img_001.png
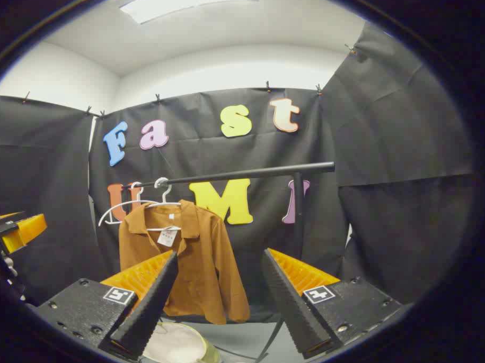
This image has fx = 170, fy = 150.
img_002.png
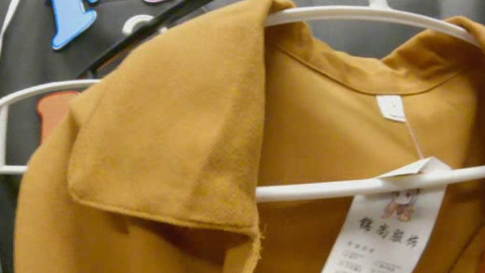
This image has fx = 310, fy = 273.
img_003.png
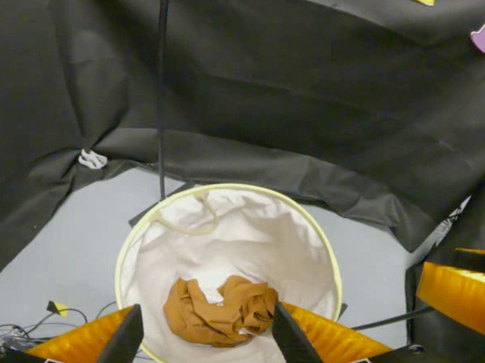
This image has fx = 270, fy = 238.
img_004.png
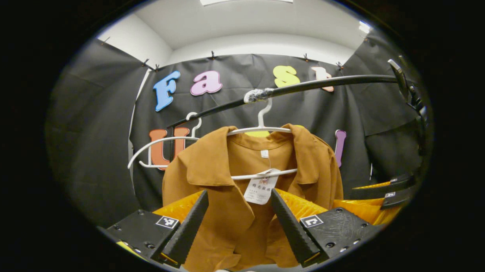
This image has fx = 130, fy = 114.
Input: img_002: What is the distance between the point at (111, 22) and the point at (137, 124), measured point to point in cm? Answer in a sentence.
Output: A string stretched from the point at (111, 22) to the point at (137, 124) would measure 67.4 centimeters.
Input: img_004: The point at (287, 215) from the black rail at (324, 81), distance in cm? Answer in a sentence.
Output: In the real scene, the point at (287, 215) and the black rail at (324, 81) are separated by 21.1 centimeters, point to point.
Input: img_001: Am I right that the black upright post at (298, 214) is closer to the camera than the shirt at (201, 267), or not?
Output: yes
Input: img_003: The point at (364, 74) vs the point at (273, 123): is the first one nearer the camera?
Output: yes
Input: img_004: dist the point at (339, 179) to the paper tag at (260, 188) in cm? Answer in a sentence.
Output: The point at (339, 179) and the paper tag at (260, 188) sit about 18.2 centimeters from each other.
